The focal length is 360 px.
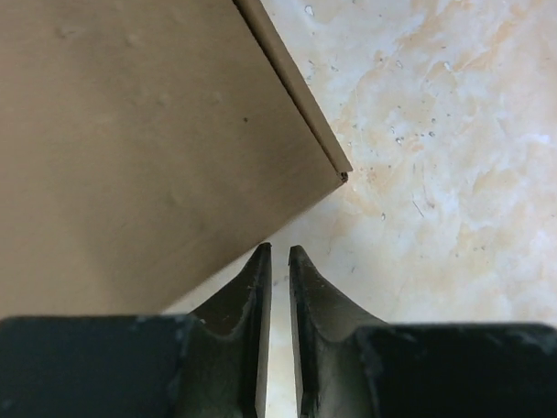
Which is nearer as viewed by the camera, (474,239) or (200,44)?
(200,44)

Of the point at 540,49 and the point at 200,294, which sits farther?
the point at 540,49

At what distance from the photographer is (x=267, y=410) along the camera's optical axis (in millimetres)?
191

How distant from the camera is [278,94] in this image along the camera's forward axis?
0.391ft

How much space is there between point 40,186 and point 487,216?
0.222 metres

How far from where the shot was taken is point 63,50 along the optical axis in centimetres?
10.5

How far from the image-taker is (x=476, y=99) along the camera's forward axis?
205mm

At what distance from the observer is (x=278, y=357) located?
19.0cm

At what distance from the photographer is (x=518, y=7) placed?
207 mm

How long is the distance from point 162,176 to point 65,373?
0.086 metres

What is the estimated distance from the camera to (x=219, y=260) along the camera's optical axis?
117 millimetres

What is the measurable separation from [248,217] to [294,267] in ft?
0.075

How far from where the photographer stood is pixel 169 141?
0.367 feet

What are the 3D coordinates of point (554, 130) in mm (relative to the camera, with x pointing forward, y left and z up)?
(217, -171, 48)

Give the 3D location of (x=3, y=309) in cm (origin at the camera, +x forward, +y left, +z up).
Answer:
(10.5, 8.1, -2.9)

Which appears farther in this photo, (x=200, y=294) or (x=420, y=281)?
(x=420, y=281)

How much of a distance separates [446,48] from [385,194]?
91mm

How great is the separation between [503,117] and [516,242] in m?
0.076

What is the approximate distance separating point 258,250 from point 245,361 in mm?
80

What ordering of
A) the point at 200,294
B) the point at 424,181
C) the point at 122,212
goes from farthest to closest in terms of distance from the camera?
1. the point at 424,181
2. the point at 200,294
3. the point at 122,212

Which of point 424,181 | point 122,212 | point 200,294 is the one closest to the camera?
point 122,212

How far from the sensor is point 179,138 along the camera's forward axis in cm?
11.2

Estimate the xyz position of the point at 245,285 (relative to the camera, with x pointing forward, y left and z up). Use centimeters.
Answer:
(10.1, 0.9, -2.2)
